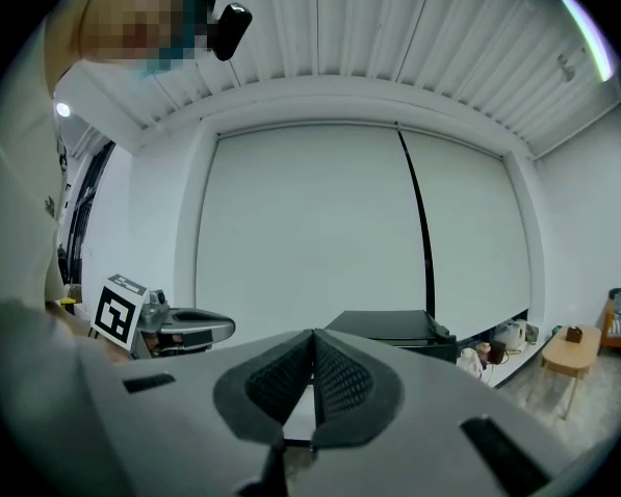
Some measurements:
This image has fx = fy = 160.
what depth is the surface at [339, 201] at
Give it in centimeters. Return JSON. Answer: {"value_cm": 110.6}
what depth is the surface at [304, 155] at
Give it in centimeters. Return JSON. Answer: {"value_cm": 118.5}
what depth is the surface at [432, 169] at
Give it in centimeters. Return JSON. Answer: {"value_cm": 111.3}
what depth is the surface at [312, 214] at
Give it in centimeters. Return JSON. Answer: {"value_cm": 109.5}
